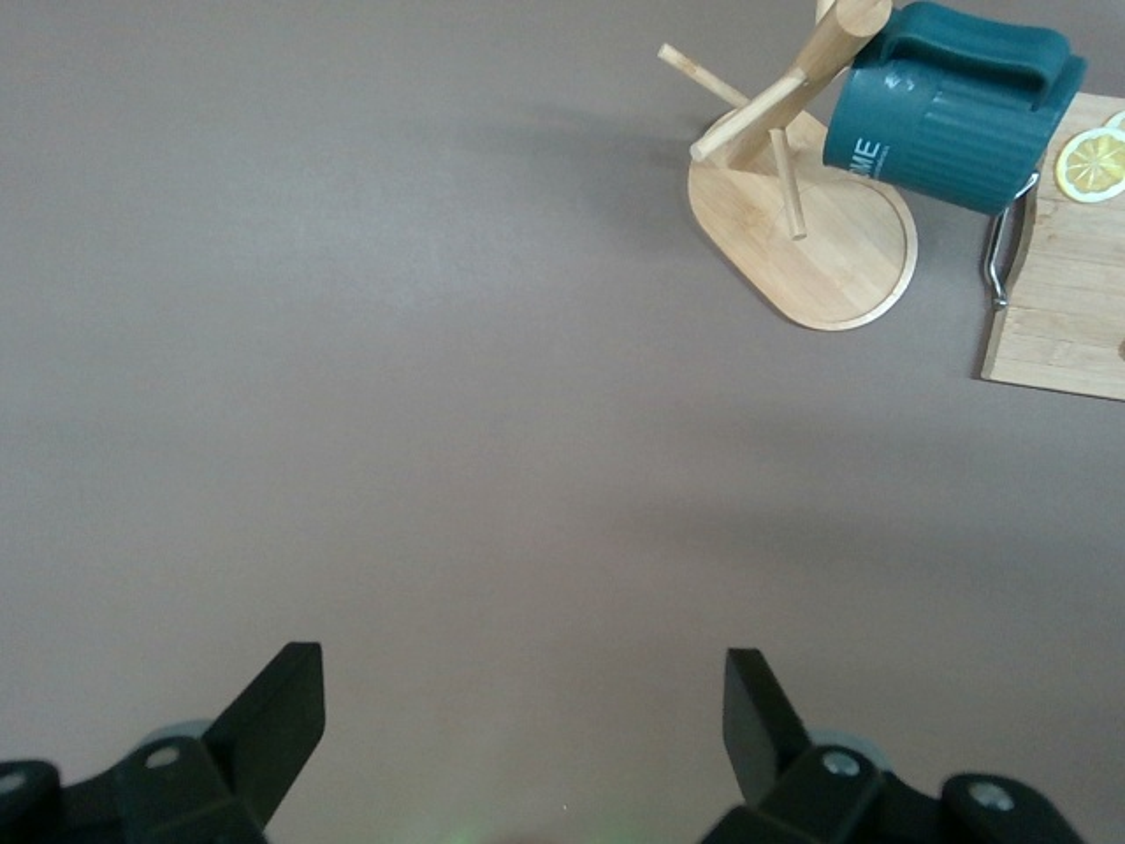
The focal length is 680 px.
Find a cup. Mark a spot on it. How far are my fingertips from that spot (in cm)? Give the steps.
Where the fingertips would meet: at (525, 687), depth ≈ 16.4 cm
Cup: at (950, 104), depth ≈ 32.0 cm
Ahead = object depth - fingertip depth = 32.0 - 16.4 = 15.6 cm
Right of the fingertips ≈ 19.2 cm
Down from the fingertips ≈ -21.6 cm
Distance = sqrt(ahead^2 + right^2 + down^2) = sqrt(15.6^2 + 19.2^2 + (-21.6)^2) = 32.8 cm
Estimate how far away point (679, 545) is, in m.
0.646
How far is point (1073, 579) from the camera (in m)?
0.629
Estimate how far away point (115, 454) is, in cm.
66.1
